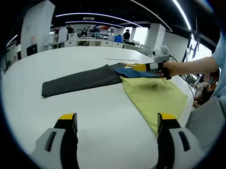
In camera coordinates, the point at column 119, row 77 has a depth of 31.3 cm.
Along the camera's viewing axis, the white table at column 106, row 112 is 17.0 cm out.
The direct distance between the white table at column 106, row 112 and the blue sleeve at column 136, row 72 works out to 27.2 cm.
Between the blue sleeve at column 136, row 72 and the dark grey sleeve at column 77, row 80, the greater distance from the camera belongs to the blue sleeve.
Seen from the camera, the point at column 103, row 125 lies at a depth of 13.9 cm.
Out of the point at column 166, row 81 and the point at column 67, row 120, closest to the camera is the point at column 67, row 120.
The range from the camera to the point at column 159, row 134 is 6.5 cm.
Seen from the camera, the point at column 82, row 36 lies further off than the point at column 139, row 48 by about 142.0 cm.
